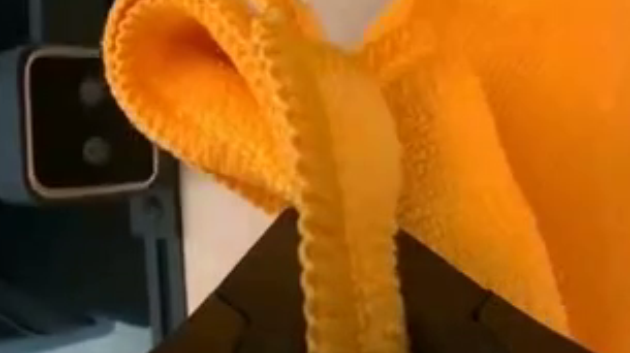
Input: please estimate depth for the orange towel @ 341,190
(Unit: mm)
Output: 89 millimetres
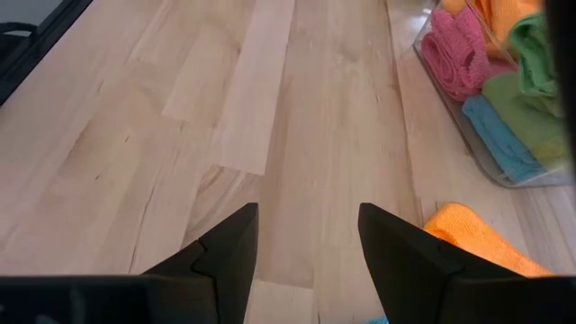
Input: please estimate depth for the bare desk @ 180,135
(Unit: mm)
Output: 234 millimetres
